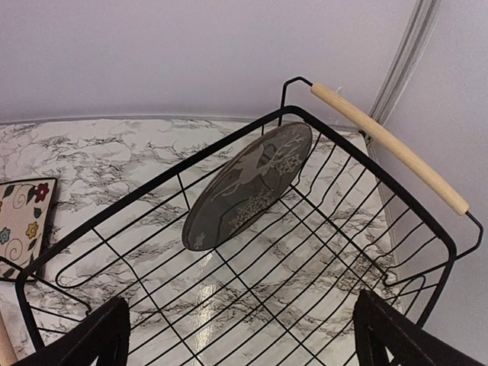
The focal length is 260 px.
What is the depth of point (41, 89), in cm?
49.5
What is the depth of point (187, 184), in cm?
45.9
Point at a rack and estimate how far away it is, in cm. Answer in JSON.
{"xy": [396, 149], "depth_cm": 26.2}
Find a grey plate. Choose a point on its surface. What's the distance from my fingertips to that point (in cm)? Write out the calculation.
Where the fingertips would meet: pixel (240, 314), depth ≈ 9.4 cm
Grey plate: pixel (248, 185), depth ≈ 31.7 cm
Forward = object depth - fingertip depth = 31.7 - 9.4 = 22.3 cm
Right of the fingertips ≈ 1.2 cm
Down from the fingertips ≈ -4.7 cm
Distance = sqrt(forward^2 + right^2 + down^2) = sqrt(22.3^2 + 1.2^2 + (-4.7)^2) = 22.8 cm
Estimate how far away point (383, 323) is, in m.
0.069
